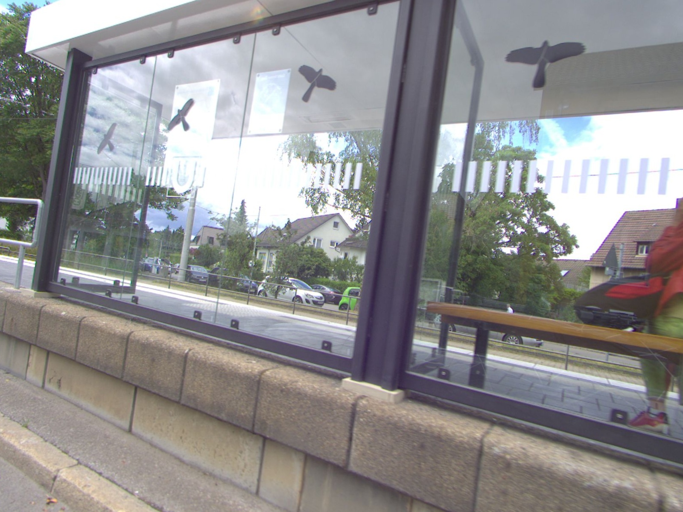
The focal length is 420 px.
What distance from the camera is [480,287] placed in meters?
36.0

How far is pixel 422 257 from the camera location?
2.21 m

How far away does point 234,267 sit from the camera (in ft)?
69.3

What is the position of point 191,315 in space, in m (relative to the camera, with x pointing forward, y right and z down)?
(4.25, -1.55, 0.59)

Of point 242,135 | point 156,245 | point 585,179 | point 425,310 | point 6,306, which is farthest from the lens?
point 156,245

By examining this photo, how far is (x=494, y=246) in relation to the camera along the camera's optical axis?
28665 millimetres

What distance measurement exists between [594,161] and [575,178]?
0.32 ft

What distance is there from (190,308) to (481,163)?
12.8 ft

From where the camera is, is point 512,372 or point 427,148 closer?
point 427,148

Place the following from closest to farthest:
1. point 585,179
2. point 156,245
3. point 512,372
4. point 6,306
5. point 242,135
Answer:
point 585,179
point 242,135
point 6,306
point 512,372
point 156,245

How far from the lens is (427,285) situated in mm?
2270

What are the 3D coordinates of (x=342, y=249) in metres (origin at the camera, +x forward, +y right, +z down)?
(51.39, 0.18, -0.69)

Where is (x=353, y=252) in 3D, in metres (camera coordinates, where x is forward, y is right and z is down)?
(47.82, 1.32, -0.37)

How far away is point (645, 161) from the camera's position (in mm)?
1806

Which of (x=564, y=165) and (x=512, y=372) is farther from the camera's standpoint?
(x=512, y=372)

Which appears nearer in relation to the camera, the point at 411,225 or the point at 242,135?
the point at 411,225

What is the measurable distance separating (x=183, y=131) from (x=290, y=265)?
53.7 feet

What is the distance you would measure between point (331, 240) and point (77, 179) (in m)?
55.4

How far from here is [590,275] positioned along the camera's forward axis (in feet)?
158

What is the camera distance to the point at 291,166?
2.65 meters

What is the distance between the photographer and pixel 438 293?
225cm

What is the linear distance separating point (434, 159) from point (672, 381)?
65.3 inches

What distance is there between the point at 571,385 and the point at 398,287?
8.99 m
